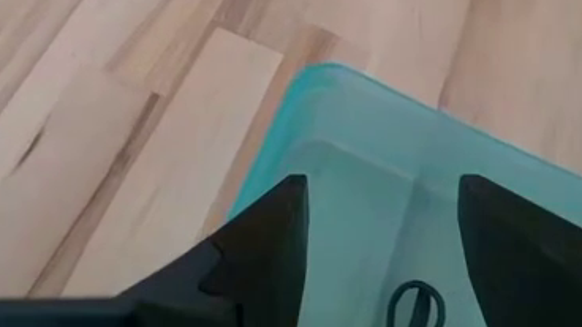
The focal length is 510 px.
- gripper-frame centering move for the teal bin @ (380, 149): right: 1 centimetre and down: 6 centimetres
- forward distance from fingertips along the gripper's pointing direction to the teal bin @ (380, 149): 16 centimetres
